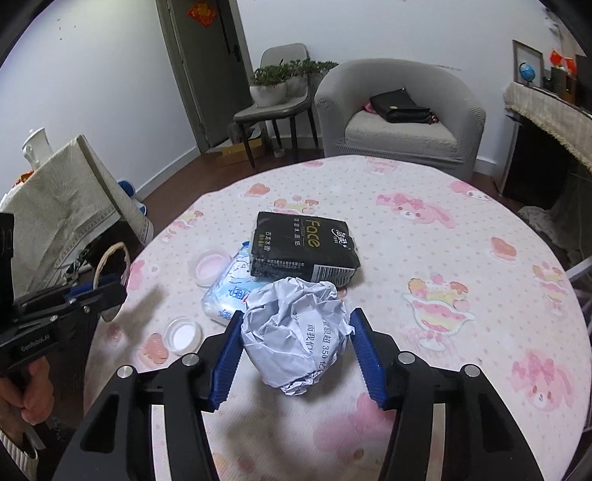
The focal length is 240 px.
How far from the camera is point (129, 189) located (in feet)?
4.853

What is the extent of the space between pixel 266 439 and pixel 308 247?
0.405ft

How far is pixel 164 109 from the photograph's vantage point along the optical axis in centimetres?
163.8

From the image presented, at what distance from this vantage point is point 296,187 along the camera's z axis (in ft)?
0.899

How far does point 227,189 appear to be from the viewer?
301mm

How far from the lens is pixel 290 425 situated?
10.0cm

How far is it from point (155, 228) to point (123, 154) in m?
0.831

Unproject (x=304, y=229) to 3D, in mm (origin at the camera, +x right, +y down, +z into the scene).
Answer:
(6, -8, 168)

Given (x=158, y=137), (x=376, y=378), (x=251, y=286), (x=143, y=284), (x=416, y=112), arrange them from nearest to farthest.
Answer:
(x=376, y=378) → (x=251, y=286) → (x=143, y=284) → (x=416, y=112) → (x=158, y=137)

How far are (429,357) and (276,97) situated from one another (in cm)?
140.3

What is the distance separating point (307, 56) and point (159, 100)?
4.421 ft

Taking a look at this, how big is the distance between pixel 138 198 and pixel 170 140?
610 millimetres

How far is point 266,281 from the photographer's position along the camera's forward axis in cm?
15.5

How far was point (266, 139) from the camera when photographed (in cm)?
174.0

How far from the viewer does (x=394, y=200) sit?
22.8cm

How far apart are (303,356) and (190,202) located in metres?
1.532

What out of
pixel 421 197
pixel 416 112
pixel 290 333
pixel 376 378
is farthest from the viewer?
pixel 416 112

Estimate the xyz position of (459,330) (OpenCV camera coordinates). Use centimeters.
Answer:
(10.8, 5.8, 11.9)

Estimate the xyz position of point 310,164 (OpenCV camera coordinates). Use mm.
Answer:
(20, -106, 313)

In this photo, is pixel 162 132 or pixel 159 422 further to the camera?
pixel 162 132

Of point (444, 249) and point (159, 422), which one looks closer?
point (159, 422)

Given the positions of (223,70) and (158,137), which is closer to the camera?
(158,137)

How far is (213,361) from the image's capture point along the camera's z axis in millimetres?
74
